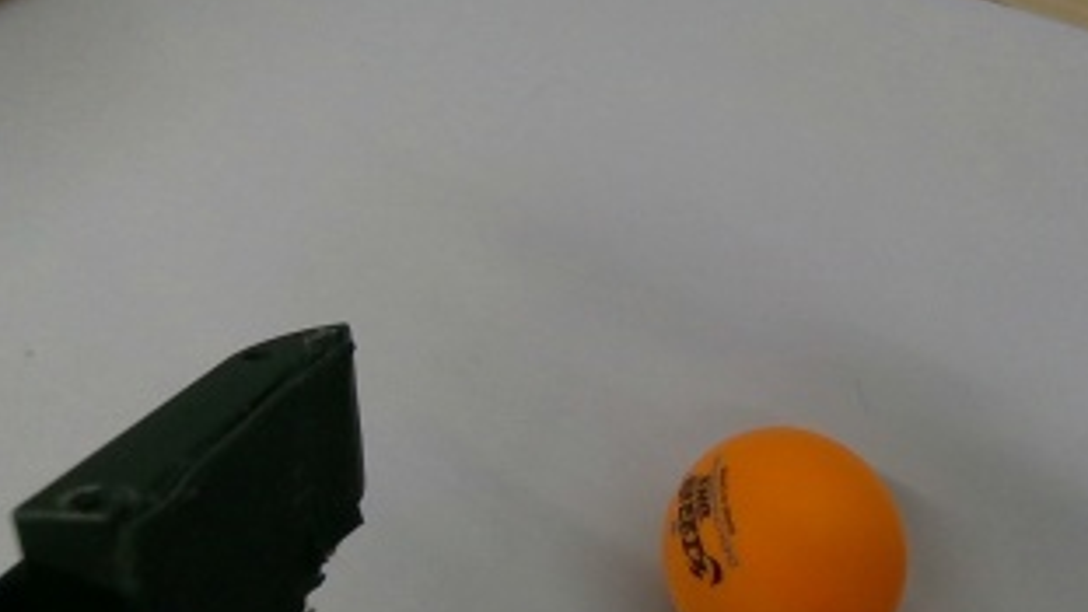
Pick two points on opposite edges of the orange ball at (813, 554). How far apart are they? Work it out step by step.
Real size: about 3.9 cm
Edge pixels: (662, 554), (907, 554)
Size in pixels = 907 - 662 = 245 px
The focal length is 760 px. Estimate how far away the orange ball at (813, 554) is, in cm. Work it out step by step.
Depth = focal length * real size / size in pixels = 760 * 3.9 / 245 = 12.1 cm
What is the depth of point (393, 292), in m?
0.182
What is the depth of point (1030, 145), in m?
0.211
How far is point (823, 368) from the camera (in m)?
0.169
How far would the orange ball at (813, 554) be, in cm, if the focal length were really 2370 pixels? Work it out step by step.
Depth = focal length * real size / size in pixels = 2370 * 3.9 / 245 = 37.7 cm
